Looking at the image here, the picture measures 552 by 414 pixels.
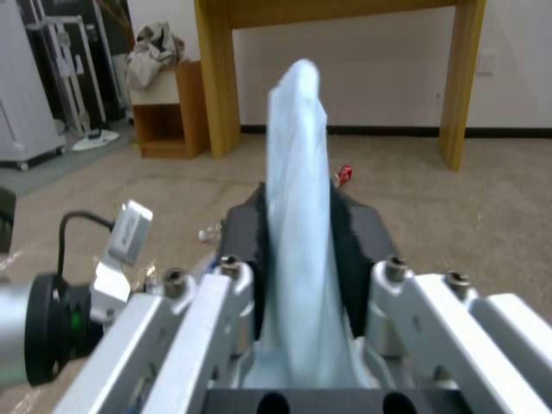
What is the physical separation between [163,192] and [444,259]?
1283mm

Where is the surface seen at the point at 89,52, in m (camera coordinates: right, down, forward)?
(-1.689, -1.048, 2.527)

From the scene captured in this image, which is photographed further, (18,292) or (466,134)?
(466,134)

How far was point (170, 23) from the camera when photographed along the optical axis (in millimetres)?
2158

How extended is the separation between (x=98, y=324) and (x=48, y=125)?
2542 millimetres

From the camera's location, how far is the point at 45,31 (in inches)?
88.13

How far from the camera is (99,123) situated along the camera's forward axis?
8.532 ft

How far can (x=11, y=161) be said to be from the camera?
202.2 centimetres

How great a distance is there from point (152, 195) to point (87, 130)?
4.973 feet

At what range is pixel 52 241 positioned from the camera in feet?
3.857

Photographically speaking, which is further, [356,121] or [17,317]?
[356,121]

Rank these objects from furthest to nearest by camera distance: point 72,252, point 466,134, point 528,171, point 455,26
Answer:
point 466,134, point 455,26, point 528,171, point 72,252

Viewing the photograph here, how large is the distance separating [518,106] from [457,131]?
61.7cm

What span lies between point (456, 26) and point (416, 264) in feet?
3.878

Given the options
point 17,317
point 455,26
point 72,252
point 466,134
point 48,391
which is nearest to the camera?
point 17,317

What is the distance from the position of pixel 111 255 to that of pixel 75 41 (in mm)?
2859

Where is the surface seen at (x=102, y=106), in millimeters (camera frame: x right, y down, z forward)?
(-1623, -700, 2600)

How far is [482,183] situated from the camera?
4.129 feet

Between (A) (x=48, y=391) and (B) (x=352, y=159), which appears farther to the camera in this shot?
(B) (x=352, y=159)

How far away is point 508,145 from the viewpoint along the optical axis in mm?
1571

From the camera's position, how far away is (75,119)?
7.875 feet

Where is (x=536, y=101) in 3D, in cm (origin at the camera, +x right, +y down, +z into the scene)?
(145.4, -44.2, 156.6)

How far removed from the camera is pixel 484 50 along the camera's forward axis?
1580 mm
